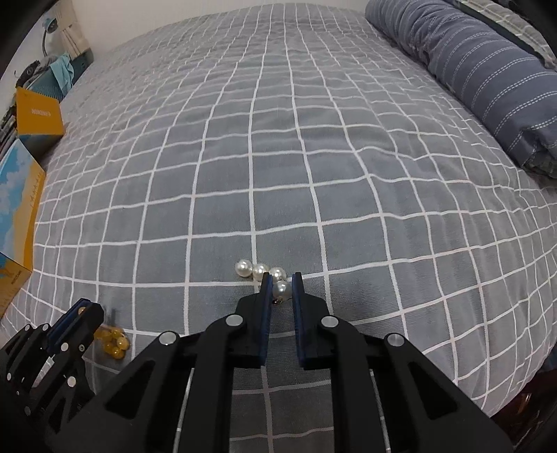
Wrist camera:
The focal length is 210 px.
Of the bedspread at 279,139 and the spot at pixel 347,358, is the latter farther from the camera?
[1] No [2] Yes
1

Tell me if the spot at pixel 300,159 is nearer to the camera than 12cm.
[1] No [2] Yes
1

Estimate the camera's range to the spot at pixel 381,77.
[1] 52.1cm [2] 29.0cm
2

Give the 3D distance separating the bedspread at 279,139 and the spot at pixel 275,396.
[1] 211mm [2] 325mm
1

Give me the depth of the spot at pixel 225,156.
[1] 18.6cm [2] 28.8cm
1

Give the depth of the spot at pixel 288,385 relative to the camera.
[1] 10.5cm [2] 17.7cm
1

